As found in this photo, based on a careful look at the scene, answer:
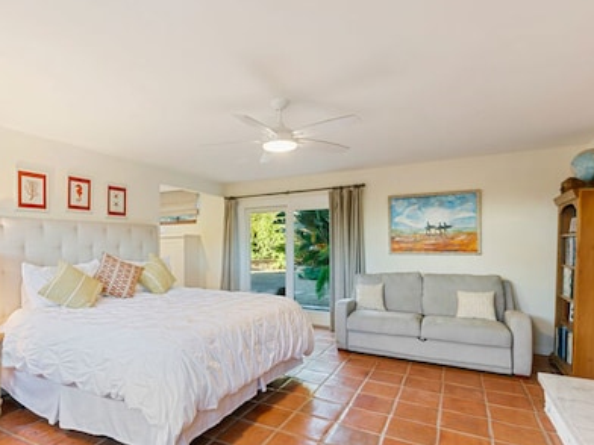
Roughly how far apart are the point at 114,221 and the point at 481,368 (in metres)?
4.33

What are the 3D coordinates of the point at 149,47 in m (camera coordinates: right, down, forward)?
(-0.82, -0.96, 1.94)

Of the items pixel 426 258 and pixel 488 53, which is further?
pixel 426 258

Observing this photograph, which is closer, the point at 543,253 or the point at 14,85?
the point at 14,85

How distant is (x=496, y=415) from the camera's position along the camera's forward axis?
121 inches

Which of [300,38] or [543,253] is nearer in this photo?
[300,38]

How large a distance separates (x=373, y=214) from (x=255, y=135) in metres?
2.51

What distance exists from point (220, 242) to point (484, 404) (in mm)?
4551

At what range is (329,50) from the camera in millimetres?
2129

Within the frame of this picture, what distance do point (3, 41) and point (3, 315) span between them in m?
2.34

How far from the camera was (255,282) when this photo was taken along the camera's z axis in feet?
20.9

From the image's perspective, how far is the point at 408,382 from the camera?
3.69 m

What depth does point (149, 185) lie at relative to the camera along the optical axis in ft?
15.4

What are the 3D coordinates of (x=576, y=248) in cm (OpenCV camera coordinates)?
(245, 25, 372)

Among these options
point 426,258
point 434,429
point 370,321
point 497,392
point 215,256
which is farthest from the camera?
point 215,256

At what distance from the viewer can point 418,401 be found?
10.6 feet

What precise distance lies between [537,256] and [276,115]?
3645 millimetres

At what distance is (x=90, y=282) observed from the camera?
307cm

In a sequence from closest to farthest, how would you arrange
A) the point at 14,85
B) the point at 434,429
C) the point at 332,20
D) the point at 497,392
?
the point at 332,20
the point at 14,85
the point at 434,429
the point at 497,392

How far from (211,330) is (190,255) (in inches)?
170

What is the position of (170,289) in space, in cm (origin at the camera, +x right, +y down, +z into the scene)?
(-148, 78, 400)

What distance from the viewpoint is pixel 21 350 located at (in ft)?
7.91

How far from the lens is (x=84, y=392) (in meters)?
2.24
